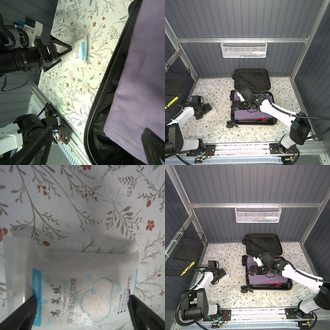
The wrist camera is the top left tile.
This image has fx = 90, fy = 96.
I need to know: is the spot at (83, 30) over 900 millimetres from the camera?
nope

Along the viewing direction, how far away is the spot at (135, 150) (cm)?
13.8

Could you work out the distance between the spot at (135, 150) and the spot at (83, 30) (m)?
0.378

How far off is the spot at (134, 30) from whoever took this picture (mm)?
147

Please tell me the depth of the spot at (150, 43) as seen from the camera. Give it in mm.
131

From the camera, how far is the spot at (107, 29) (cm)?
29.1

